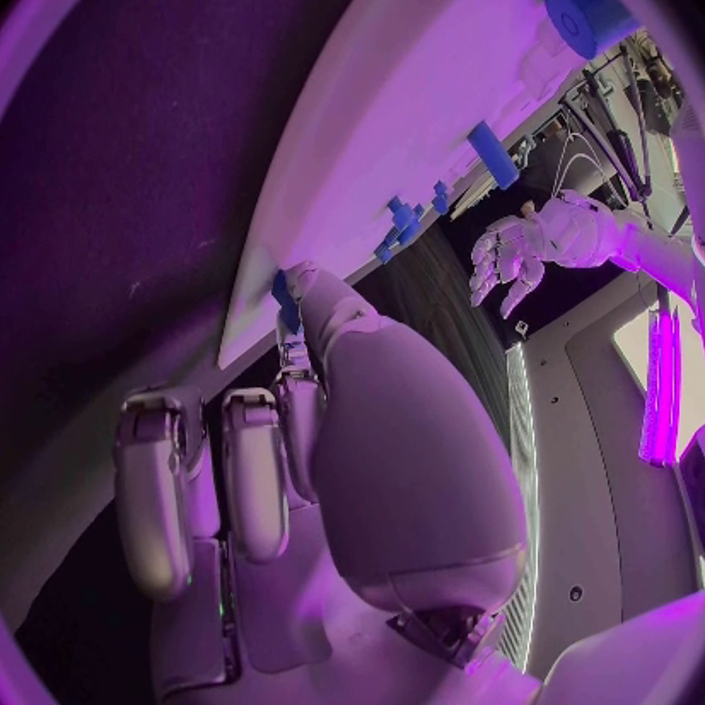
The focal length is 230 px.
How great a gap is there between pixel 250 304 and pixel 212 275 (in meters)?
0.041

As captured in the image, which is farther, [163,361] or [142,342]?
[163,361]

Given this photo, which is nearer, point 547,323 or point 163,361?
point 163,361

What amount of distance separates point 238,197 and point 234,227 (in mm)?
13

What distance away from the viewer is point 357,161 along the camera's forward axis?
65mm

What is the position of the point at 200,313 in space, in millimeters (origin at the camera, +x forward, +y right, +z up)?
(96, -73, 16)

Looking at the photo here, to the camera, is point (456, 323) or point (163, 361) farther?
point (456, 323)

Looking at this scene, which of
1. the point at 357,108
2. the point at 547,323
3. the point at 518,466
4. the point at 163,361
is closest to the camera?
the point at 357,108

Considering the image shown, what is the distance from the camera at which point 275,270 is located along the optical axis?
11.9cm

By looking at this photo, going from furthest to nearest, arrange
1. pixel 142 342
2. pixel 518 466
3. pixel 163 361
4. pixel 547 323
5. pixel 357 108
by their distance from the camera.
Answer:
pixel 547 323, pixel 518 466, pixel 163 361, pixel 142 342, pixel 357 108

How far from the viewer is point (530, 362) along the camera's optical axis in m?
2.411

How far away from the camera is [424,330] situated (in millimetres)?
1196

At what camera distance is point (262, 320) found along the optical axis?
16.5 cm

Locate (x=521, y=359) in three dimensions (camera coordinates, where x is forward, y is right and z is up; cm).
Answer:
(252.6, 218.2, -4.6)

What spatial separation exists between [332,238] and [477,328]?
2.266m

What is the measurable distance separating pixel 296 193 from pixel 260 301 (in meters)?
0.080

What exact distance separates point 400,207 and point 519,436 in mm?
2350

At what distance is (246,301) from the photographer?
4.68 inches

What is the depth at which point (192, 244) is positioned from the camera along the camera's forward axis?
0.207 ft

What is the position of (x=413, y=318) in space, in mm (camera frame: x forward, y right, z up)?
(1161, 315, 141)

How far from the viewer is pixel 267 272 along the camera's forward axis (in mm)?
113

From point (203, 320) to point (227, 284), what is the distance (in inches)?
0.82

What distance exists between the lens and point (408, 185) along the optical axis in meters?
0.129
